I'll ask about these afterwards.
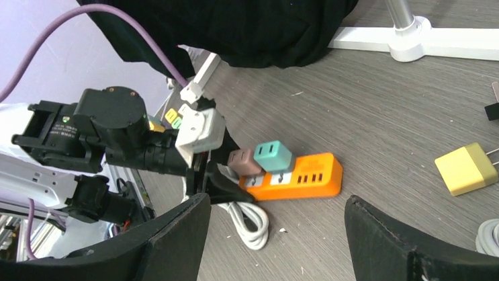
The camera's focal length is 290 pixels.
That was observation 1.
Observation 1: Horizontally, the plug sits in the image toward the right.
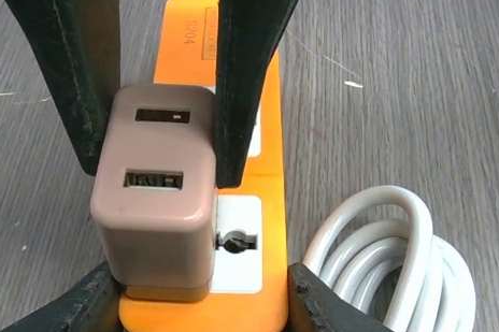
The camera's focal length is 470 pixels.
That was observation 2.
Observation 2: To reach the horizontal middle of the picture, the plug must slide right.
